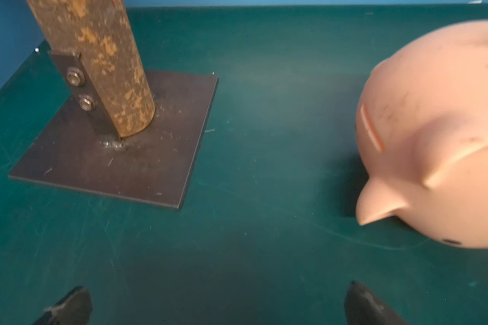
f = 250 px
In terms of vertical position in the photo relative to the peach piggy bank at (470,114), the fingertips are further down.
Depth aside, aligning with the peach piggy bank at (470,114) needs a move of 10 cm right and 5 cm up.
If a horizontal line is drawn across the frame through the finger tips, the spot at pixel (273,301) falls below it.
